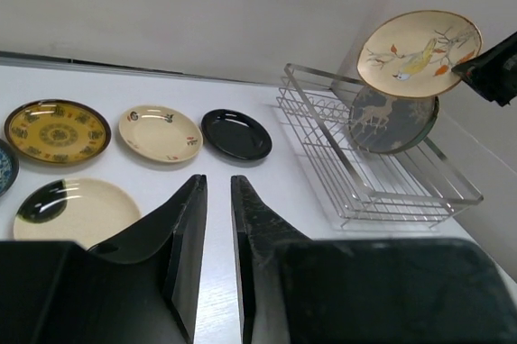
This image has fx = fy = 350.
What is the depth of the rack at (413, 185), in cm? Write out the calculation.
Physical span ~ 44.1 cm
Edge pixels: (285, 74), (424, 222)
Span in the image = sqrt((424 - 285)**2 + (222 - 74)**2) = 203 px
Depth = focal length * physical span / span in the image = 350 * 44.1 / 203 = 76.0 cm
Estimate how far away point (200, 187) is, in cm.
13.1
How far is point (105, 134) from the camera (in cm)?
57.4
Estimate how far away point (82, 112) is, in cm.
59.3
